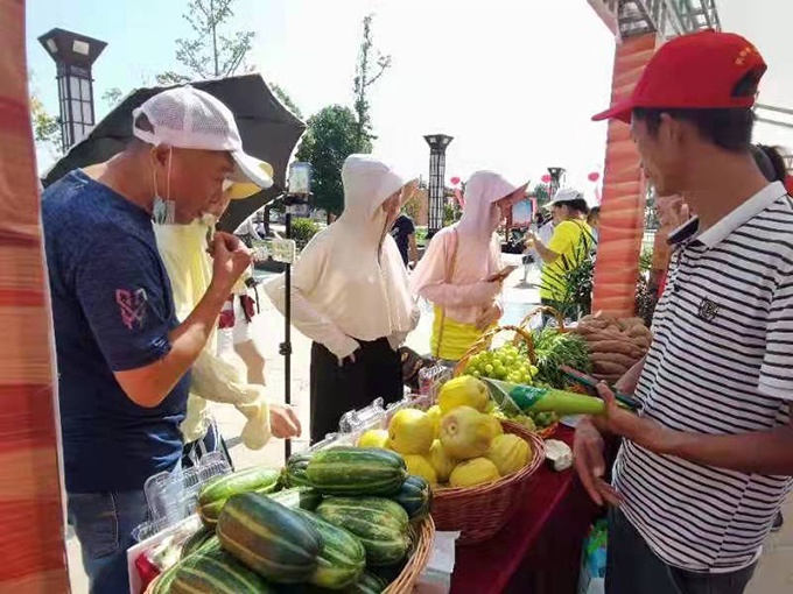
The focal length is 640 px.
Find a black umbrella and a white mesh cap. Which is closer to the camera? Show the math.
Black umbrella: at (251, 121), depth: about 234.6 cm
White mesh cap: at (197, 128), depth: about 118.9 cm
Comparison: 118.9 < 234.6
Closer: white mesh cap
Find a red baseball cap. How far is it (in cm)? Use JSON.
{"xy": [693, 75], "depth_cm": 100.9}
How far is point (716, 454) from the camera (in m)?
0.972
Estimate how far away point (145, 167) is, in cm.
118.0
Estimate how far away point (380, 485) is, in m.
0.918
